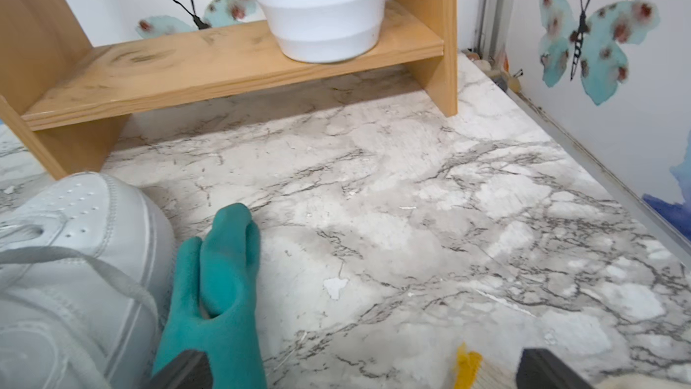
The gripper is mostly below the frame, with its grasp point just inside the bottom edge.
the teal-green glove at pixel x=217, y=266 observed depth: 178mm.
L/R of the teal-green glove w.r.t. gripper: Left.
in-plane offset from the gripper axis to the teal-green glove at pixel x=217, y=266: 76mm left, then 29mm down.
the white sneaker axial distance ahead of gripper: 24mm.
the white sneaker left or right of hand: Left.
